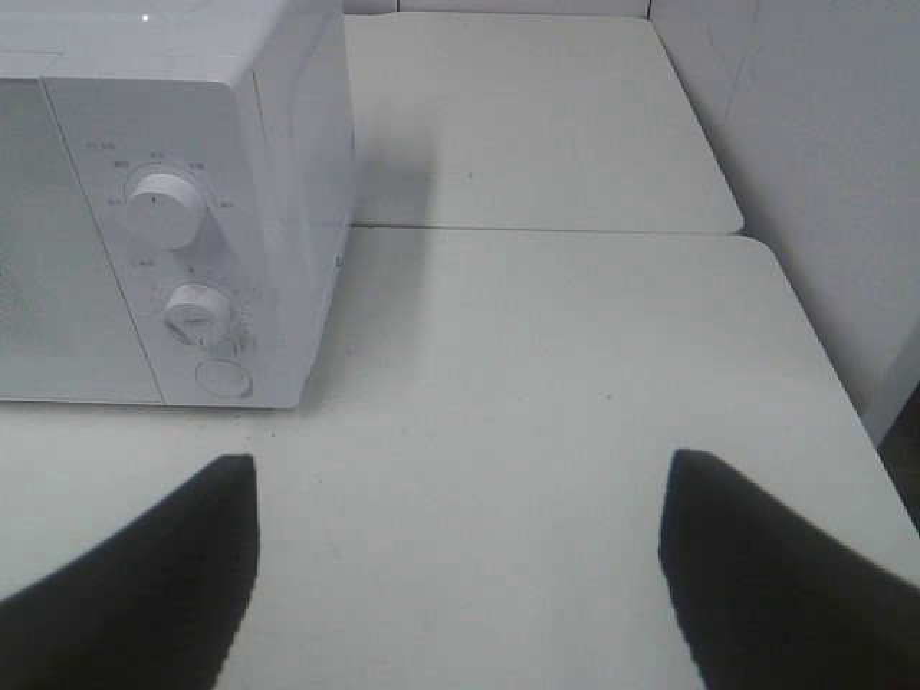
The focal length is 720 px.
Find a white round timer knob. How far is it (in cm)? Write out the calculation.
Location: (199, 316)
Opposite edges: (169, 300), (229, 331)
Apparent size = sqrt((229 - 169)^2 + (331 - 300)^2) = 68 px
True size ≈ 3.8 cm
Distance from the camera = focal length * true size / apparent size = 720 * 3.8 / 68 = 40.2 cm
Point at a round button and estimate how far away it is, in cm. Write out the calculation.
Location: (167, 209)
Opposite edges: (148, 243), (182, 179)
Apparent size = sqrt((182 - 148)^2 + (243 - 179)^2) = 72 px
True size ≈ 4.0 cm
Distance from the camera = focal length * true size / apparent size = 720 * 4.0 / 72 = 40.0 cm
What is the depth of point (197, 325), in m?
0.427
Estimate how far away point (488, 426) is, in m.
0.506
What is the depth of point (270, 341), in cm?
45.7
